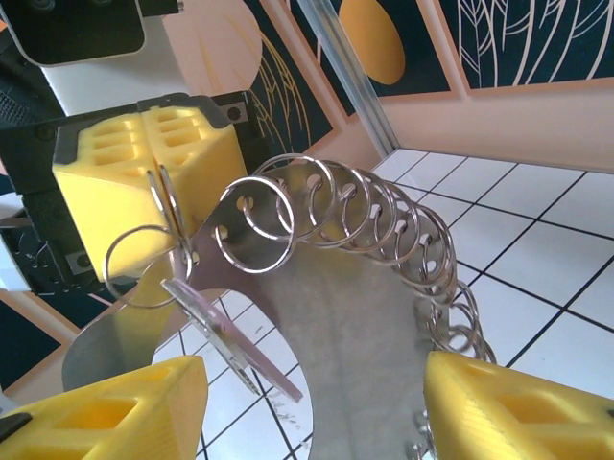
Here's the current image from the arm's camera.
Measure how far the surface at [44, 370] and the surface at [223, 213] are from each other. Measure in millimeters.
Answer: 829 mm.
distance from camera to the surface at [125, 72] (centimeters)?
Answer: 15.0 cm.
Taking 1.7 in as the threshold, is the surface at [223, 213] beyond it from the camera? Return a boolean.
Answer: True
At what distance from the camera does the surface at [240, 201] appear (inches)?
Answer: 4.1 in.
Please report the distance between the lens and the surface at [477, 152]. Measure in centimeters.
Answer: 66.2 cm.
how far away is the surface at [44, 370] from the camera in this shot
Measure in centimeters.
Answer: 72.1 cm.
